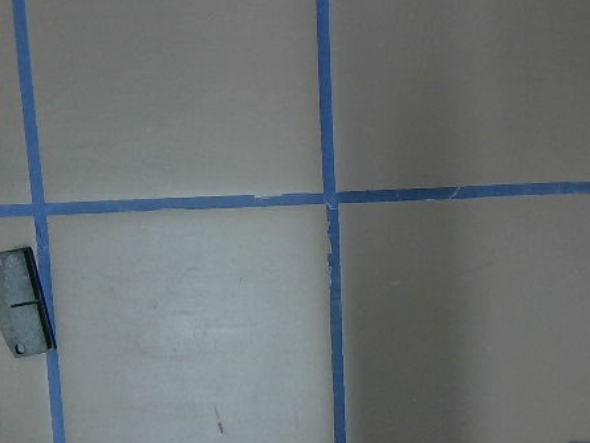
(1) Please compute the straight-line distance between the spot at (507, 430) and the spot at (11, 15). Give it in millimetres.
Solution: 538
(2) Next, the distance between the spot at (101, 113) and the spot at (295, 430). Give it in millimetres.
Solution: 311
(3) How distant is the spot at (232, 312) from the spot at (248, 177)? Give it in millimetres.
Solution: 115
